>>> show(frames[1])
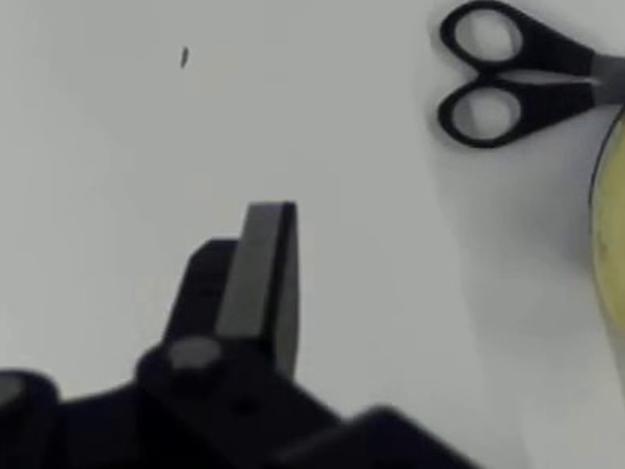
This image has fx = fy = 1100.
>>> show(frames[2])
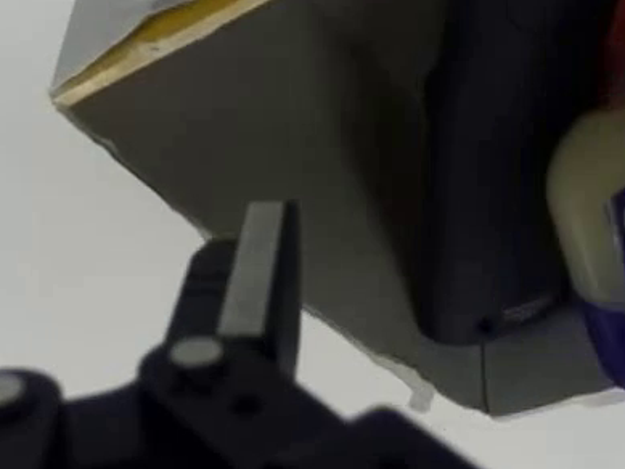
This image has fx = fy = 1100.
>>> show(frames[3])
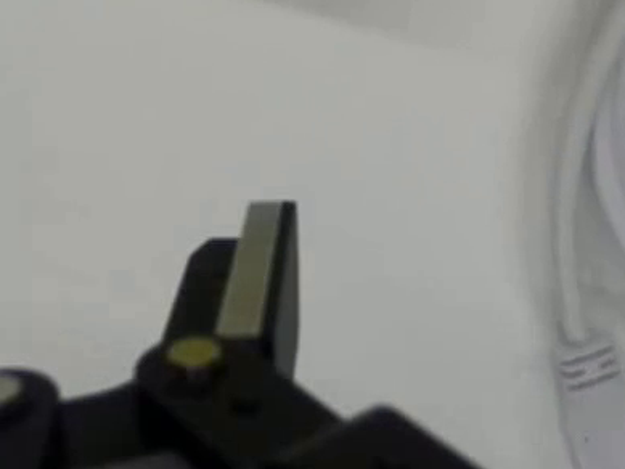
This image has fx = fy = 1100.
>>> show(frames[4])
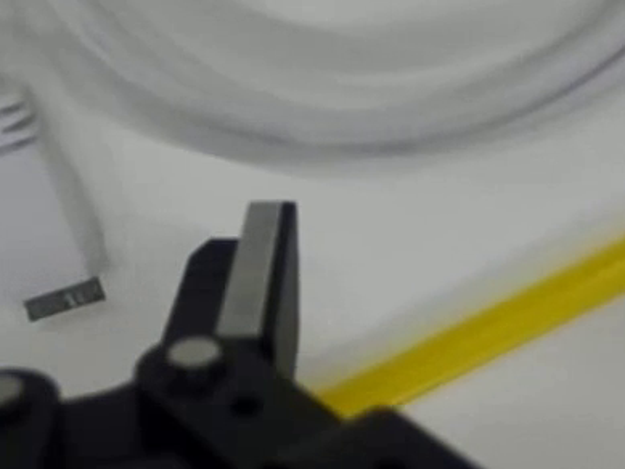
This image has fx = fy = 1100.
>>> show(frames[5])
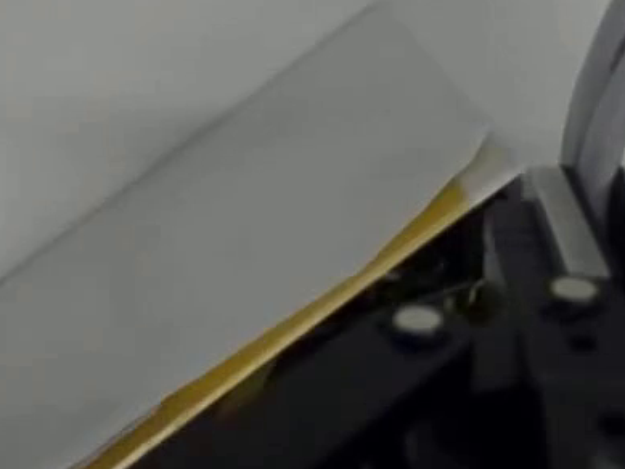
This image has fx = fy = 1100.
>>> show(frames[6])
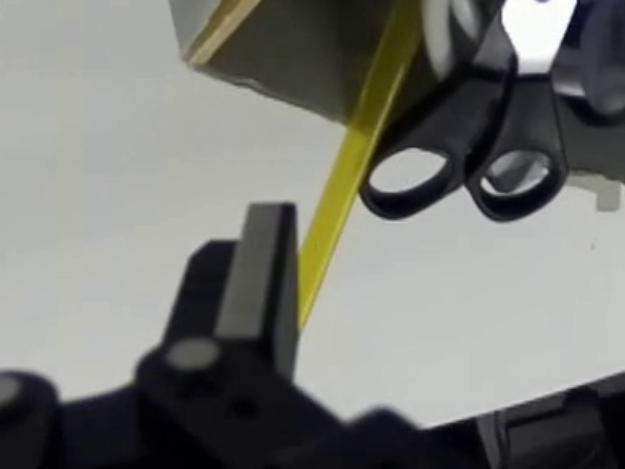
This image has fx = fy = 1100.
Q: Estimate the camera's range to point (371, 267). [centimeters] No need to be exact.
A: Approximately 54 centimeters.
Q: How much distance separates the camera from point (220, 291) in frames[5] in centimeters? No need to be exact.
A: Approximately 28 centimeters.
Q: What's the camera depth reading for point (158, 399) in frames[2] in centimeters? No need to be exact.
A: Approximately 11 centimeters.
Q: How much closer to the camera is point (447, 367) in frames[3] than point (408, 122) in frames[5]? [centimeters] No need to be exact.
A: 5 centimeters.
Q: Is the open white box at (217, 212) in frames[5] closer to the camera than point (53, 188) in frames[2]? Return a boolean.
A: True
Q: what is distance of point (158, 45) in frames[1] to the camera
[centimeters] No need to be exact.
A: Approximately 40 centimeters.
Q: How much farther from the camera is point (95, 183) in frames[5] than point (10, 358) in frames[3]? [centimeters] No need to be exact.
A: 10 centimeters.
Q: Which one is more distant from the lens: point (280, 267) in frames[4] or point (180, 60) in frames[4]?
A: Point (180, 60) in frames[4].
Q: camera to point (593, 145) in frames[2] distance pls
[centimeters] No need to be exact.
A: Approximately 25 centimeters.
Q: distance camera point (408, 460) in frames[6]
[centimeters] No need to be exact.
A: Approximately 9 centimeters.
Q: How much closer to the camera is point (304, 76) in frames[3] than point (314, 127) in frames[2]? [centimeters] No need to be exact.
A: 9 centimeters.
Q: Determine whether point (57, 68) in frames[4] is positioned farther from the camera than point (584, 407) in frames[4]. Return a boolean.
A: False
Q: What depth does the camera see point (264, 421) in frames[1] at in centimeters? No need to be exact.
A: Approximately 11 centimeters.
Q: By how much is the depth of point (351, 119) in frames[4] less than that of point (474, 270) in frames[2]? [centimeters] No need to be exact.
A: 13 centimeters.
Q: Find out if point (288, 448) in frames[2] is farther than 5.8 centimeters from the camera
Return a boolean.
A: True
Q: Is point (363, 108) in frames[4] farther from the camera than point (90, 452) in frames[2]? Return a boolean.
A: True
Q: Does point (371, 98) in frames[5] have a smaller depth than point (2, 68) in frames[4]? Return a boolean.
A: False
